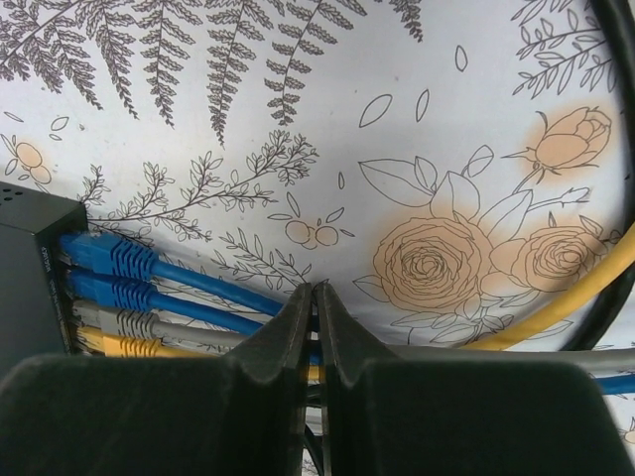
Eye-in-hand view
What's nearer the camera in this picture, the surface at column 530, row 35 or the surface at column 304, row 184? The surface at column 530, row 35.
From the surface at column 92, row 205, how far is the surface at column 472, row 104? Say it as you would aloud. One hundred forty millimetres.
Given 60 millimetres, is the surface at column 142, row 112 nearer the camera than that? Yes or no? No.
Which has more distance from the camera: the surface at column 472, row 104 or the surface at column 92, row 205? The surface at column 92, row 205.
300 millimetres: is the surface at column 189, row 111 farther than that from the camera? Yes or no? No.
